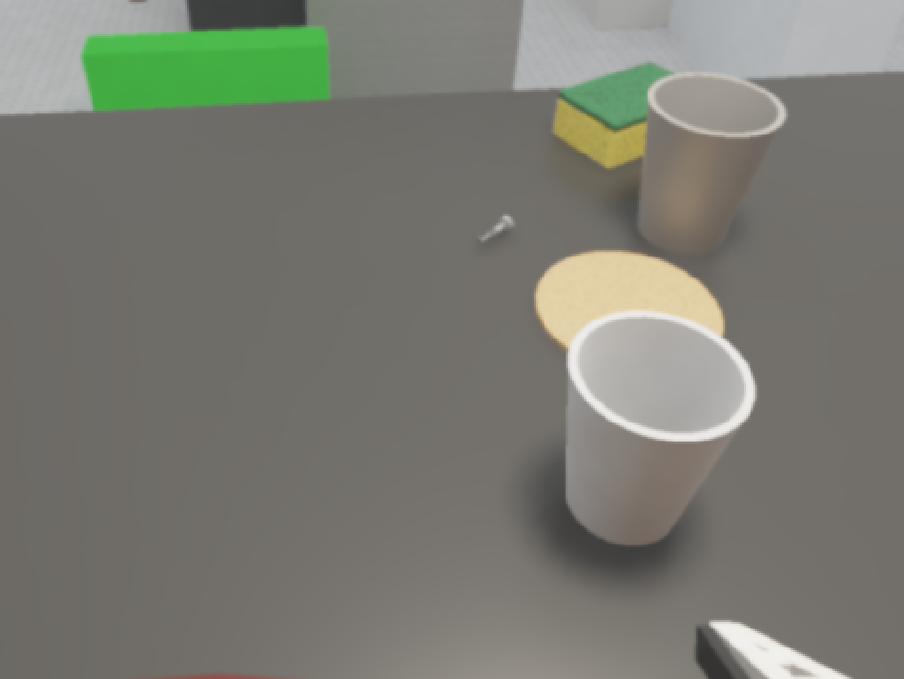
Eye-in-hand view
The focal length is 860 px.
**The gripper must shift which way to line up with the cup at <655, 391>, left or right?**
Easy: right.

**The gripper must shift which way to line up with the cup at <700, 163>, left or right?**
Easy: right.

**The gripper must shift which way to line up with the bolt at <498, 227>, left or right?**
Easy: right.

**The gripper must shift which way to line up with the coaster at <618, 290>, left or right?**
Easy: right.

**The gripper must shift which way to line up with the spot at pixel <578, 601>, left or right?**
Easy: right.

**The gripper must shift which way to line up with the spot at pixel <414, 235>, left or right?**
Easy: right.

